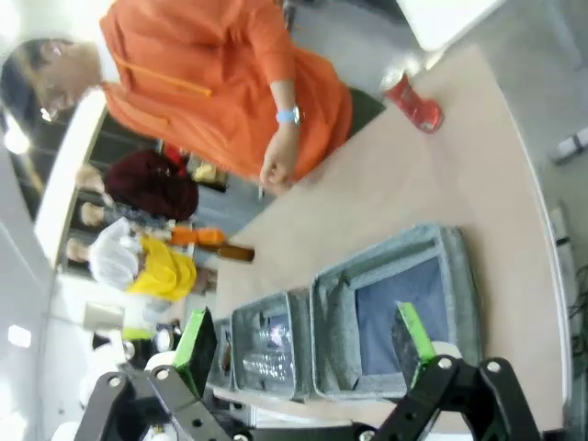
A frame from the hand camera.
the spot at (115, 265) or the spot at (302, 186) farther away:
the spot at (115, 265)
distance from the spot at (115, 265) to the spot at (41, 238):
3.75 m
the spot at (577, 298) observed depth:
0.84 m
